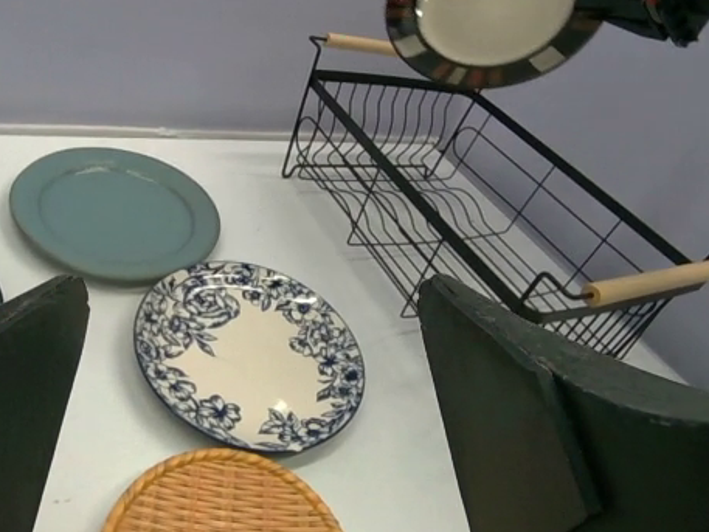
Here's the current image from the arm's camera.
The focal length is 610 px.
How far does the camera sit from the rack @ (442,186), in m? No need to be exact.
Roughly 0.97 meters.
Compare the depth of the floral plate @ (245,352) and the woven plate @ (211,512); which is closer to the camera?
Looks like the woven plate.
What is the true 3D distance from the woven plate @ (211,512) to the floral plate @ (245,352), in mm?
I get 159 millimeters.
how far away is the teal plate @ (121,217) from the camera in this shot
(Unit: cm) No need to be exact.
The camera is 65 centimeters from the teal plate @ (121,217).
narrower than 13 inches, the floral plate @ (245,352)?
yep
